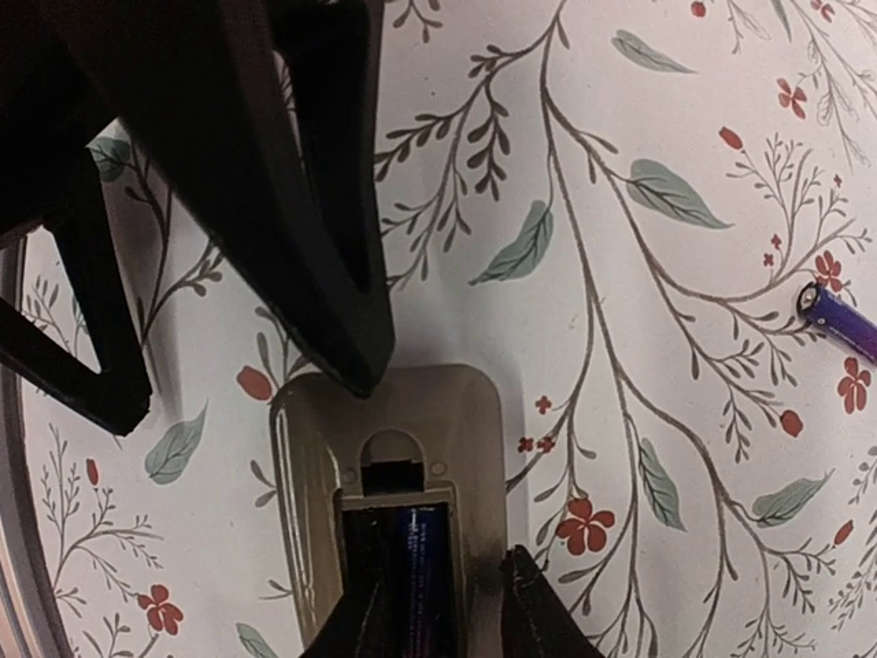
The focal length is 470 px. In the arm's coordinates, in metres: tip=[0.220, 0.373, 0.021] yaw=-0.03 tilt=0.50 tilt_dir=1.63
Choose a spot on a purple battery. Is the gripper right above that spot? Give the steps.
Purple battery: pixel (820, 307)
Going straight down, the gripper lands at: (446, 565)
Error right in the picture ≈ 0.102 m
Error up in the picture ≈ 0.055 m
Picture right, in the arm's axes = (cos(yaw), sin(yaw)) = (cos(-0.03), sin(-0.03)) = (1.000, -0.030)
Picture up, in the arm's axes = (-sin(yaw), cos(yaw)) = (0.030, 1.000)
Move = error right × picture right + error up × picture up = 0.102 × (1.000, -0.030) + 0.055 × (0.030, 1.000) = (0.104, 0.052) m
Goal = tip + move = (0.220, 0.373) + (0.104, 0.052) = (0.324, 0.425) m
Length of the move = √(0.104² + 0.052²) = 0.116 m
Lined up (within 0.02 m)? 0.116 ≥ 0.02, so no
